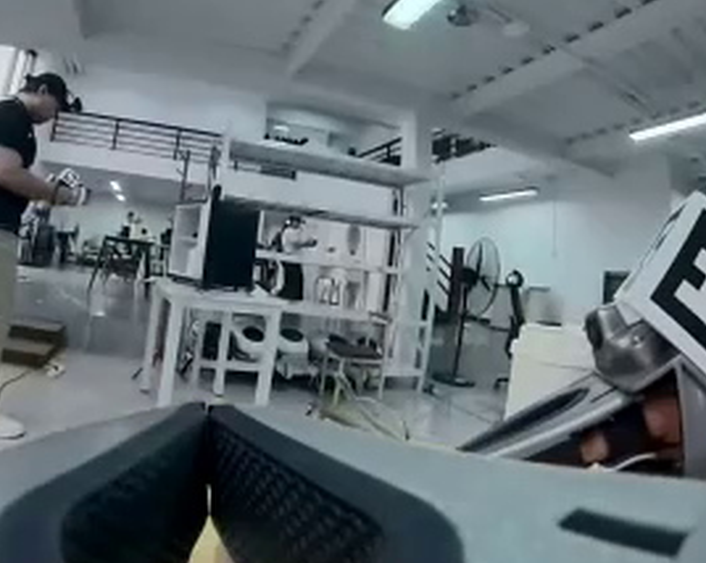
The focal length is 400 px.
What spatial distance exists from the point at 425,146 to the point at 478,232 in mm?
2382

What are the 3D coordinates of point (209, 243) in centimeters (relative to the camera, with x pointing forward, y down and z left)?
(158.9, -15.3, 59.0)

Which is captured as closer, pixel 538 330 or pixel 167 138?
pixel 538 330

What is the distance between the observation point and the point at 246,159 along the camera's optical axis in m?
3.016

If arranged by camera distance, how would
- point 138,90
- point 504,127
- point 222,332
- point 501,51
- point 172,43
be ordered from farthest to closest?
1. point 504,127
2. point 138,90
3. point 501,51
4. point 172,43
5. point 222,332

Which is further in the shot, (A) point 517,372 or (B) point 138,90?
(B) point 138,90

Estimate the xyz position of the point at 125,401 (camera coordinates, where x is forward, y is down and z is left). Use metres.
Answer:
(2.010, 0.742, 1.242)

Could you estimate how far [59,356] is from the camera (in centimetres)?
231.2

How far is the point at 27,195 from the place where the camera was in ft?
3.884

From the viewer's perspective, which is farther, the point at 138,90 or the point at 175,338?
the point at 138,90

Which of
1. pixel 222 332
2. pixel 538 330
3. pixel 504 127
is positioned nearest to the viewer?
pixel 538 330

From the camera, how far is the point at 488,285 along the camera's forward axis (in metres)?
3.936

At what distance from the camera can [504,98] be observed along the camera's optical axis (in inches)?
146.05

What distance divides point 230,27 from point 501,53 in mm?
2328

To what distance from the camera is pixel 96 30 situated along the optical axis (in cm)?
245.3

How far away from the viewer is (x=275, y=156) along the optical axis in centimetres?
302.3

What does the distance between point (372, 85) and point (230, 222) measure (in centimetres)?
250.6

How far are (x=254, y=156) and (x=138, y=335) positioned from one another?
2058mm

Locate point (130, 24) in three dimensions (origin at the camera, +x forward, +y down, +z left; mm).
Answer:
(2537, -2190, 1740)

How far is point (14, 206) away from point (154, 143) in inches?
132.64

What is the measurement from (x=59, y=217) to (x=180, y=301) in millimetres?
4683

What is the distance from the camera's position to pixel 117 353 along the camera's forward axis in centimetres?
276.0

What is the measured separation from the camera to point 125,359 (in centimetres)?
271.0
